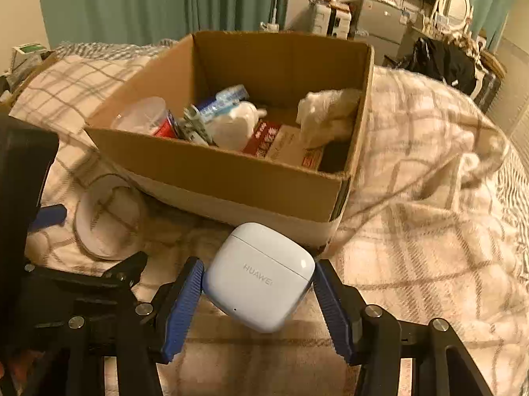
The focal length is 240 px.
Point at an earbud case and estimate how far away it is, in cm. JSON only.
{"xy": [260, 275], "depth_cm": 10.8}
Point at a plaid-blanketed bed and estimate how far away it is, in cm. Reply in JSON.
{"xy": [437, 180], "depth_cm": 17.8}
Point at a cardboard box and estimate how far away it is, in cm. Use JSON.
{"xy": [219, 180], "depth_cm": 14.1}
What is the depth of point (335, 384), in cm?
8.8
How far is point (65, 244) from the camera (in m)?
0.173
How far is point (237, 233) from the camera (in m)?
0.119
